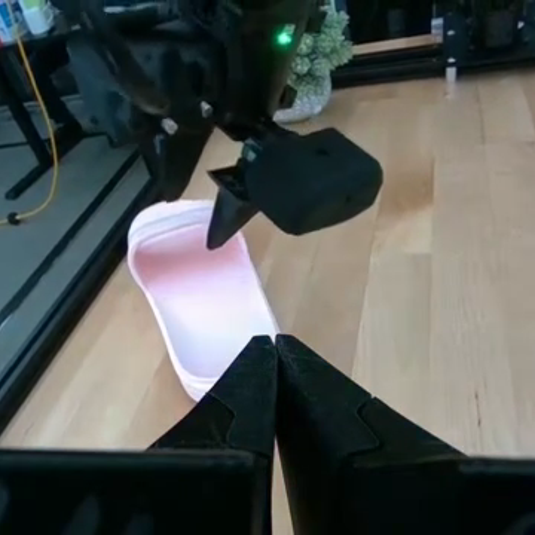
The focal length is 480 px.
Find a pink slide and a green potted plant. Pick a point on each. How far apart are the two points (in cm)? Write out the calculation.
Pink slide: pixel (201, 284), depth ≈ 41.9 cm
Green potted plant: pixel (323, 52), depth ≈ 54.5 cm
Gap in the image plane ≈ 29.1 cm
Depth gap = 54.5 - 41.9 = 12.6 cm
Straight-line distance = sqrt(gap in the image plane^2 + depth gap^2) = sqrt(29.1^2 + 12.6^2) = 31.7 cm
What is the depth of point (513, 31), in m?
0.589
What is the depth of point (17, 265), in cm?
228.1
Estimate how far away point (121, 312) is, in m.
0.427
